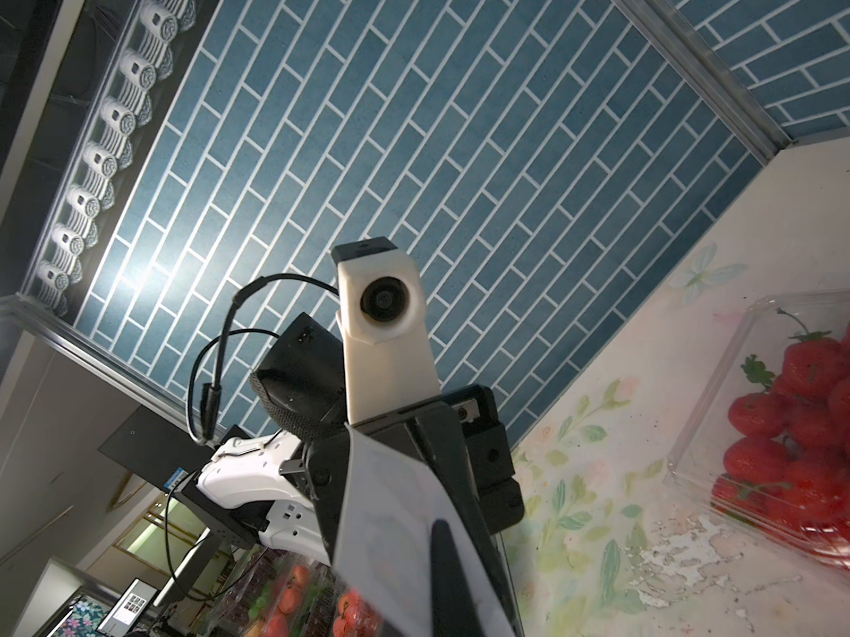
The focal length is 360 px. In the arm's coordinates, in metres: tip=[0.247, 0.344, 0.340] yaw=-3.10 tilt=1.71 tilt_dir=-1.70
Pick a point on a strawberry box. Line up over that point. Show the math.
Strawberry box: pixel (834, 437)
Spot straight below the gripper: below the image
Gap right in the image ≈ 0.139 m
Gap up in the image ≈ 0.153 m
Image right, in the arm's axes = (cos(yaw), sin(yaw)) = (cos(-3.10), sin(-3.10)) = (-0.999, -0.042)
Image up, in the arm's axes = (-sin(yaw), cos(yaw)) = (0.042, -0.999)
Move = gap right × image right + gap up × image up = 0.139 × (-0.999, -0.042) + 0.153 × (0.042, -0.999) = (-0.132, -0.159) m
Target = tip + move = (0.247, 0.344) + (-0.132, -0.159) = (0.115, 0.185) m
Length of the move = √((-0.132)² + (-0.159)²) = 0.207 m
Lined up to begin with (within 0.02 m)? 0.207 ≥ 0.02, so no
